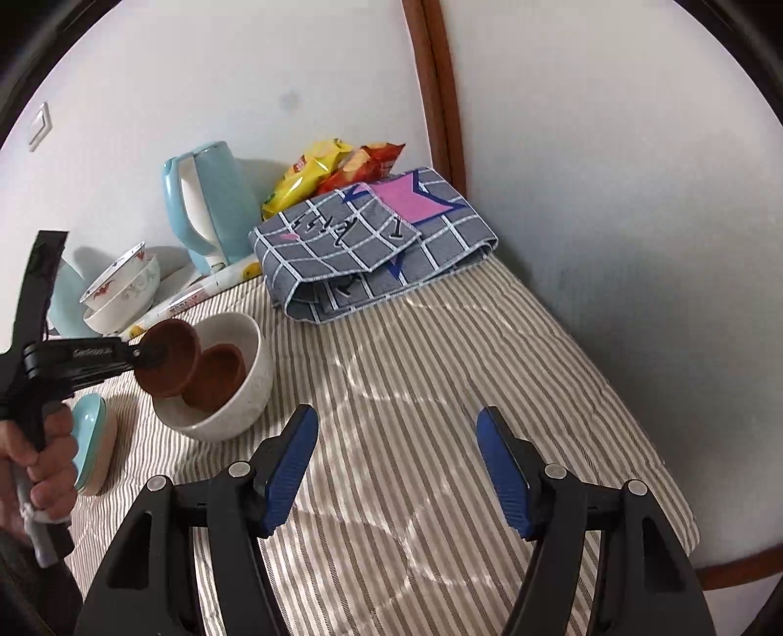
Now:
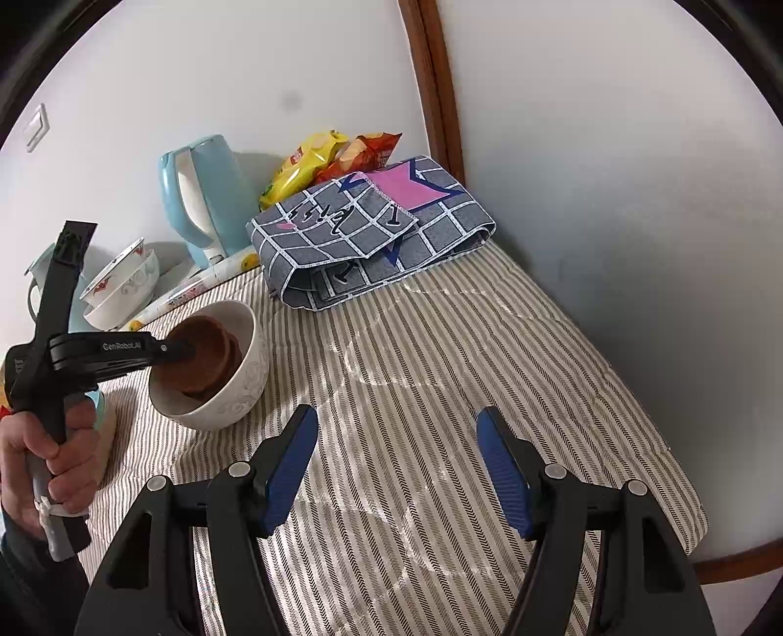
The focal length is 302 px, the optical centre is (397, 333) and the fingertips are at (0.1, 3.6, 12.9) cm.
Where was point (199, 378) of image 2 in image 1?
[203, 388]
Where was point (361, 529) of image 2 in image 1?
[365, 541]
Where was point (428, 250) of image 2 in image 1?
[430, 264]
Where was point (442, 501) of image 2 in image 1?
[444, 514]
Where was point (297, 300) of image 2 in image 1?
[300, 312]
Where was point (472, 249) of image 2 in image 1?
[474, 264]
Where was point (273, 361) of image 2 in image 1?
[276, 372]
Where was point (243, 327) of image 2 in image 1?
[246, 339]
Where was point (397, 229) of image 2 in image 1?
[400, 243]
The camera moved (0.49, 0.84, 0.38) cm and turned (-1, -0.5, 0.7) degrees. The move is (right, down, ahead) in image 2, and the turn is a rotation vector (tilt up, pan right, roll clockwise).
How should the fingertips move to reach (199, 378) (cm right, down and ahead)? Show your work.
Match in image 1: (203, 388)
Lens distortion: too large to triangulate
Depth ≈ 20.5 cm
Right of the camera ≈ -16.0 cm
Down from the camera ≈ 3.7 cm
From the fingertips = (right, down, depth) - fingertips = (-16.0, 3.7, 20.5) - (0.1, 3.6, 12.9) = (-16.1, 0.1, 7.6) cm
If I closed now, would that point be between the fingertips? no
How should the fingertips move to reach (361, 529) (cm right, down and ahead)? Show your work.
Match in image 1: (365, 541)
Lens distortion: large, but it mostly cancels out here
Without the rotation = (365, 541) rotated by (1, 0.5, -0.7) degrees = (371, 534)
Disparity in x = 371 - 361 = 10 px
Pixels from centre = 371 - 397 = -26 px
Depth = (focal length × move right - pixels from centre × move ahead) / disparity = (302 × 0.49 - (-26) × 0.38) / 10 = (147.98 - (-9.88)) / 10 = 157.86 / 10 = 15.8 cm
Right of the camera ≈ -2.3 cm
Down from the camera ≈ 12.2 cm
From the fingertips = (right, down, depth) - fingertips = (-2.3, 12.2, 15.8) - (0.1, 3.6, 12.9) = (-2.4, 8.6, 2.9) cm
If I closed now, would that point be between the fingertips? no
